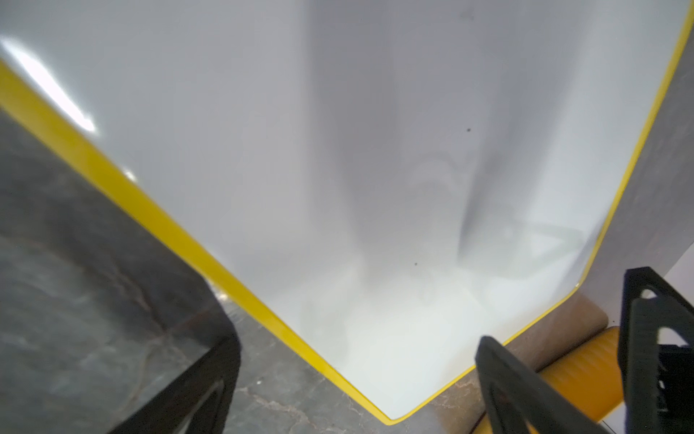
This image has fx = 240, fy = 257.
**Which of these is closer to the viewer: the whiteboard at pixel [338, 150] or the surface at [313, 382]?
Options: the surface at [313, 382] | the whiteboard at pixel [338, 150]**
the whiteboard at pixel [338, 150]

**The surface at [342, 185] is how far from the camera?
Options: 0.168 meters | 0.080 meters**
0.080 meters

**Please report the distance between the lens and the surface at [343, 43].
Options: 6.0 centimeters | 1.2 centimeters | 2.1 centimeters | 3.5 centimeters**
6.0 centimeters

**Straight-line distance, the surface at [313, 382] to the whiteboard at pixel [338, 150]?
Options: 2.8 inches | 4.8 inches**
4.8 inches

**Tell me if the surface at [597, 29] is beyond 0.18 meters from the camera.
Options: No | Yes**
No

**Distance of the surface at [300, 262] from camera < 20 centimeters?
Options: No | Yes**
Yes

